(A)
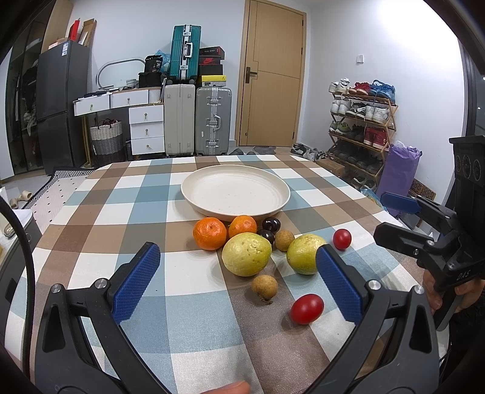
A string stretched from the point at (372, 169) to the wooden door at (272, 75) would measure 1.89 m.
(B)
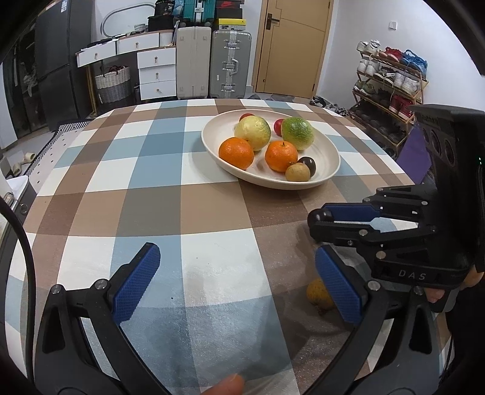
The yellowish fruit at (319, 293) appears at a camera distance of 0.11 m.
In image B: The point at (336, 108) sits 1.87 m from the camera.
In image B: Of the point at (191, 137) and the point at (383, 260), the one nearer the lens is the point at (383, 260).
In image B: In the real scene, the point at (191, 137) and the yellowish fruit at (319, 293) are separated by 0.28 m, point to point.
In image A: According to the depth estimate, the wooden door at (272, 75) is 2.31 m from the camera.
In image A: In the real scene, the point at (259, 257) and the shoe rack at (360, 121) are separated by 1.94 m, point to point.
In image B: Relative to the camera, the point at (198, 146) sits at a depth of 0.27 m.
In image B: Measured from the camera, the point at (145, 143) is 0.27 m away.
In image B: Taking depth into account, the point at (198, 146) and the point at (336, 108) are 2.24 m apart.
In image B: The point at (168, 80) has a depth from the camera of 1.48 m.
